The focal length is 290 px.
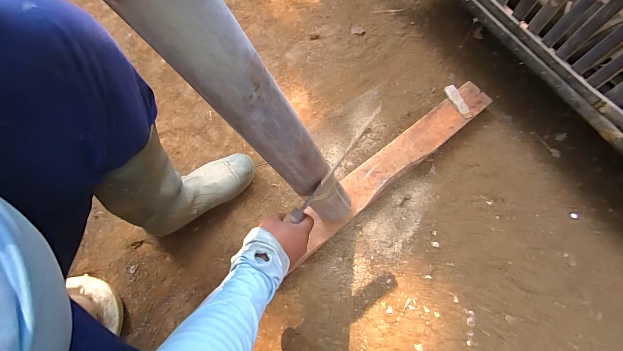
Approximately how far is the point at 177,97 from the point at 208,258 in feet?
1.467

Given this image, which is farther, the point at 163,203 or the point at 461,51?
the point at 461,51

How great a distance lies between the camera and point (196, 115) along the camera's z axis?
0.788 meters

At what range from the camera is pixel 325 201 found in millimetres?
565

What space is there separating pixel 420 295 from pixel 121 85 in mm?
664

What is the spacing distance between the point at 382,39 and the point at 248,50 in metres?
0.722

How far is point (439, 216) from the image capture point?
27.95 inches

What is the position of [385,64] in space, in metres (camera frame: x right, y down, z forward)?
(0.222, -0.330, 0.869)

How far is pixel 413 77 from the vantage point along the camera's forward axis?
2.828 feet

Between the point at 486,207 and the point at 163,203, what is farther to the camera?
the point at 486,207

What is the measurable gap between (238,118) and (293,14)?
0.723 metres

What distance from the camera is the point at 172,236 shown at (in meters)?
0.684

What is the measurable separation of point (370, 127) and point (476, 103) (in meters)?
0.294

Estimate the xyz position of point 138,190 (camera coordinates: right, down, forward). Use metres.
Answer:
(-0.279, 0.024, 0.470)

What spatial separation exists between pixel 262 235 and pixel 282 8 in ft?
2.560

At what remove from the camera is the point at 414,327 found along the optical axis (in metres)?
0.611

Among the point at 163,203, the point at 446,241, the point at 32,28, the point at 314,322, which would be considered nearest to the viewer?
the point at 32,28

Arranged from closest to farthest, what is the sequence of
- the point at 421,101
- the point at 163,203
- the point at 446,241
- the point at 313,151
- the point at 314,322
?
the point at 313,151 → the point at 163,203 → the point at 314,322 → the point at 446,241 → the point at 421,101

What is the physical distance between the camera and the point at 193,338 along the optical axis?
0.311m

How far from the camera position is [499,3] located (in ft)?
2.064

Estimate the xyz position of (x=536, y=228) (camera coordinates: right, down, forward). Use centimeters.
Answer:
(54.7, 12.7, 70.6)

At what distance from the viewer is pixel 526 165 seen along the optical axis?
0.770 meters

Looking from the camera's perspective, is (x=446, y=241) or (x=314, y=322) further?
(x=446, y=241)
